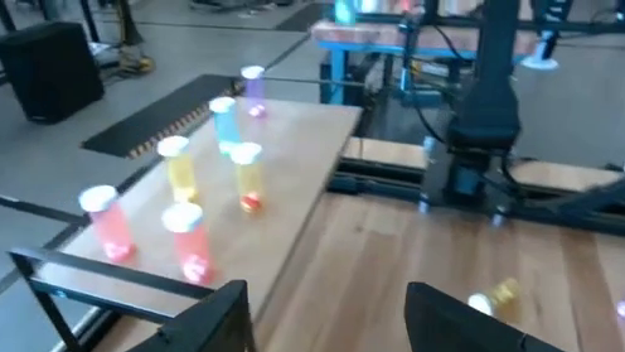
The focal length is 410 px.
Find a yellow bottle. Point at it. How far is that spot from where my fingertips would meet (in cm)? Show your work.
Where the fingertips would meet: at (335, 301), depth ≈ 11.0 cm
Yellow bottle: at (246, 153), depth ≈ 35.8 cm
Forward = object depth - fingertip depth = 35.8 - 11.0 = 24.8 cm
Right of the fingertips ≈ -5.5 cm
Down from the fingertips ≈ -8.7 cm
Straight-line distance = sqrt(forward^2 + right^2 + down^2) = sqrt(24.8^2 + (-5.5)^2 + (-8.7)^2) = 26.9 cm
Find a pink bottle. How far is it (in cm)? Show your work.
Location: (100, 196)
Edge pixels: (93, 187), (127, 256)
Size in pixels = sqrt((127 - 93)^2 + (256 - 187)^2) = 77 px
True size ≈ 6.4 cm
Distance from the camera = focal length * true size / size in pixels = 410 * 6.4 / 77 = 34.1 cm
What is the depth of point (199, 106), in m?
3.062
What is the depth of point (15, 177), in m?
2.372
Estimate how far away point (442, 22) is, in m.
1.458
